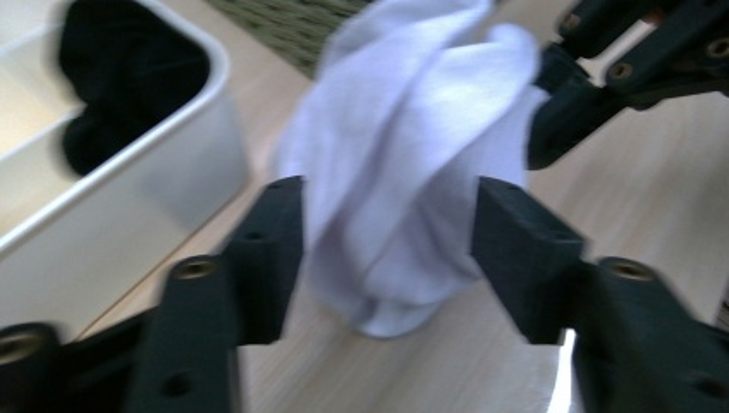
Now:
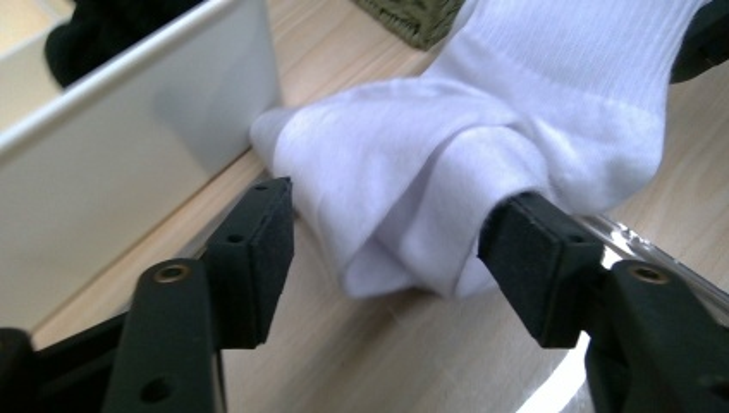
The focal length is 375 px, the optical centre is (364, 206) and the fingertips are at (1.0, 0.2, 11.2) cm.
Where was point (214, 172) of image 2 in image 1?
[192, 230]
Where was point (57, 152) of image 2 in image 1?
[69, 228]
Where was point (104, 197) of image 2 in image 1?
[102, 257]
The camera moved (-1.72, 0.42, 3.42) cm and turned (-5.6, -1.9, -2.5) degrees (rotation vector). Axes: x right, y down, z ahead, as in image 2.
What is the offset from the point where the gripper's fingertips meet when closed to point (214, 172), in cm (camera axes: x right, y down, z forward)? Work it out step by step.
Match in image 1: (192, 230)
Lens distortion: small
Without the rotation = (192, 230) rotated by (5.6, 1.9, 2.5) degrees = (207, 186)
Parallax in y = 186 - 172 = 14 px
Pixels from centre = 186 - 206 = -20 px
Depth = (focal length * move down - pixels from centre * move ahead) / parallax = (375 * 0.42 - (-20) * 3.42) / 14 = (157.5 - (-68.4)) / 14 = 225.9 / 14 = 16.1 cm
Right of the camera = (x - centre x) * depth / focal length = (214 - 364) * 16.1 / 375 = -6.4 cm
Down from the camera = (y - centre y) * depth / focal length = (172 - 206) * 16.1 / 375 = -1.5 cm
Offset = (right, down, depth) - fingertips = (-6.4, -1.5, 16.1) - (1.0, 0.2, 11.2) = (-7.4, -1.7, 4.9) cm
Would closing now pinch that exact spot? no
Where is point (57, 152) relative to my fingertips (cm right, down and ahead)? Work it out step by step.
Match in image 1: (69, 228)
Lens distortion: small
Without the rotation = (69, 228) rotated by (5.6, 1.9, 2.5) degrees = (89, 179)
Parallax in x = 89 - 57 = 32 px
Pixels from centre = 89 - 364 = -275 px
Depth = (focal length * move right - pixels from centre * move ahead) / parallax = (375 * (-1.72) - (-275) * 3.42) / 32 = (-645 - (-940.5)) / 32 = 295.5 / 32 = 9.2 cm
Right of the camera = (x - centre x) * depth / focal length = (57 - 364) * 9.2 / 375 = -7.5 cm
Down from the camera = (y - centre y) * depth / focal length = (152 - 206) * 9.2 / 375 = -1.3 cm
Offset = (right, down, depth) - fingertips = (-7.5, -1.3, 9.2) - (1.0, 0.2, 11.2) = (-8.5, -1.5, -2.0) cm
Would closing now pinch that exact spot? no
